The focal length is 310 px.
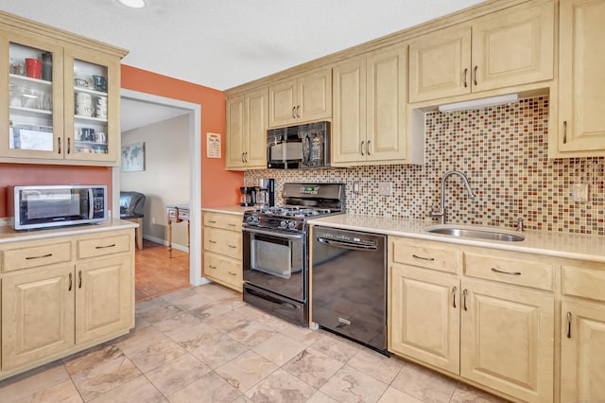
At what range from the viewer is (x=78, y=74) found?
239 centimetres

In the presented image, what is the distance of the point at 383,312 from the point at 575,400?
1.00m

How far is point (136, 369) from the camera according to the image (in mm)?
1993

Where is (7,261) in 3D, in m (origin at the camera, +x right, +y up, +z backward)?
(-1.78, -0.36, -1.85)

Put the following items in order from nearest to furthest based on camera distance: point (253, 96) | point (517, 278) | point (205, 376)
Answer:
point (517, 278), point (205, 376), point (253, 96)

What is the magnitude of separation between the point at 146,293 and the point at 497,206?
3.43 m

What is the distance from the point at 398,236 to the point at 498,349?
0.80 m

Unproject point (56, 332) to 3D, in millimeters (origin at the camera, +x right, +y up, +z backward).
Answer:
(-1627, -865, -2027)

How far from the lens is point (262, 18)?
2.10 metres

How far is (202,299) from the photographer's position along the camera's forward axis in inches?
125

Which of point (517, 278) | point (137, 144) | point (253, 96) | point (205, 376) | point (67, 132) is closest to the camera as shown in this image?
point (517, 278)

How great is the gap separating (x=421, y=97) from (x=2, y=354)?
3.14 meters

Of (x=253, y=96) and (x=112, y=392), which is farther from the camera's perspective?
(x=253, y=96)

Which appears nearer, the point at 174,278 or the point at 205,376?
the point at 205,376

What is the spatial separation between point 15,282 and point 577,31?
3537 millimetres

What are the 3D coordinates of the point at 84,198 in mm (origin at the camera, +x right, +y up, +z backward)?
(-1622, 25, -2283)

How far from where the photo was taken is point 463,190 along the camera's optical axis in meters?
2.33

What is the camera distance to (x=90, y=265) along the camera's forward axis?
217 centimetres

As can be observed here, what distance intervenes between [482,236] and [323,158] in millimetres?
1389

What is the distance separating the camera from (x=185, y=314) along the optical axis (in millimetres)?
2820

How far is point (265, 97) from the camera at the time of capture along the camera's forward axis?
3297 mm

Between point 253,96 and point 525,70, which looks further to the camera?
point 253,96

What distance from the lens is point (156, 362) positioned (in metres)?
2.07
